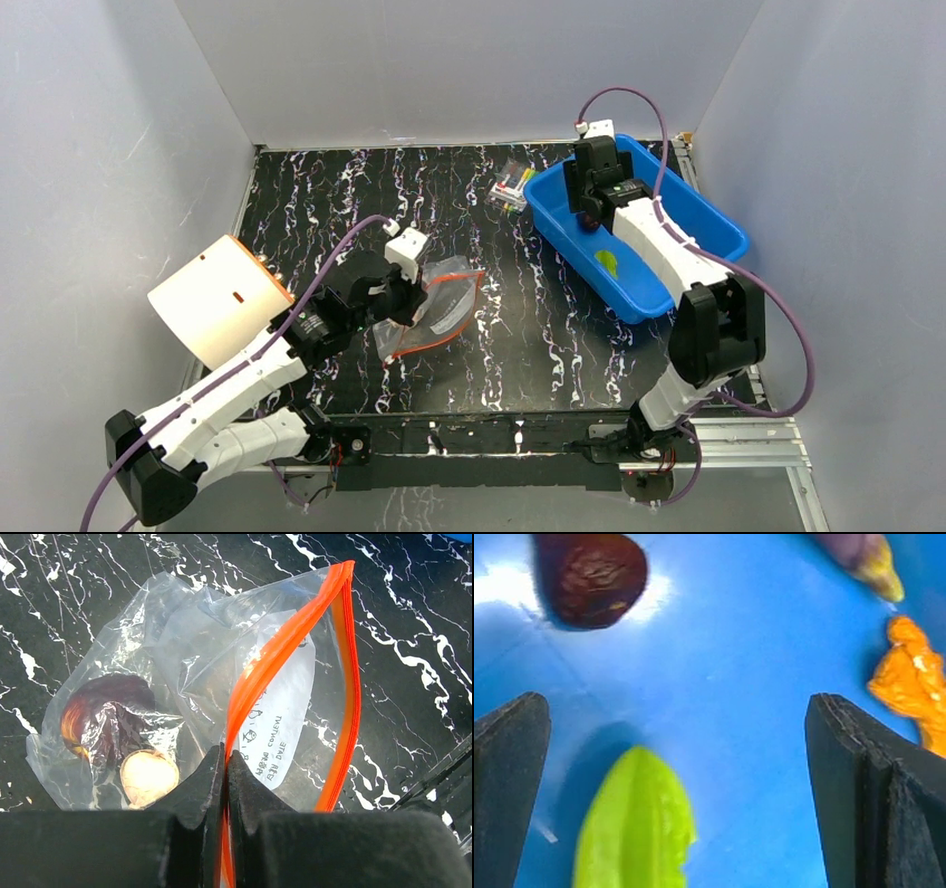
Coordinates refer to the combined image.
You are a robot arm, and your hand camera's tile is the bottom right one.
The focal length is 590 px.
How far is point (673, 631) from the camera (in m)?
0.31
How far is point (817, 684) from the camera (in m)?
0.34
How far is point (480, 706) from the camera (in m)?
0.28
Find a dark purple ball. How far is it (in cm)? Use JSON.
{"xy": [587, 572], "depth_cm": 25.3}
